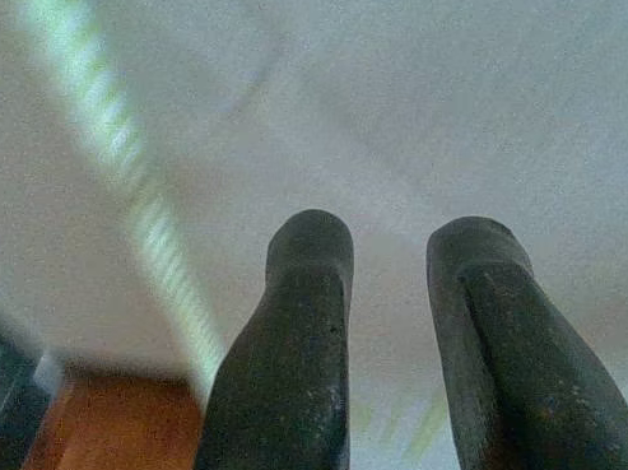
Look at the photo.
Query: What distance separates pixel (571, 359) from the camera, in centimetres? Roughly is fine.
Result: about 6 centimetres
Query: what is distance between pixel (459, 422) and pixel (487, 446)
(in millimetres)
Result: about 12 millimetres
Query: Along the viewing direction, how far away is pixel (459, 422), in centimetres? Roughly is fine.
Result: about 7 centimetres
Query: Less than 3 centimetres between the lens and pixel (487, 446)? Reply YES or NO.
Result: NO
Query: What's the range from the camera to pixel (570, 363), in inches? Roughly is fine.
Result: about 2 inches
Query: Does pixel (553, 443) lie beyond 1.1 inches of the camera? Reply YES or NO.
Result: YES
